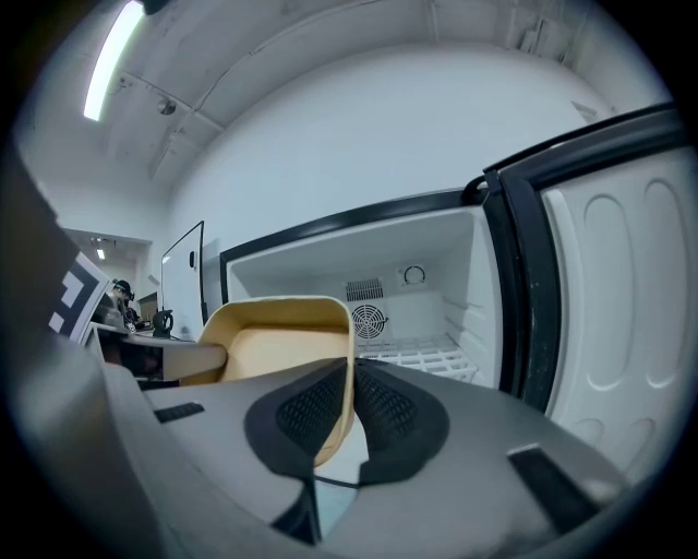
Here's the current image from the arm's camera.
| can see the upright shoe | No. |
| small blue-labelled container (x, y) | Not in frame. |
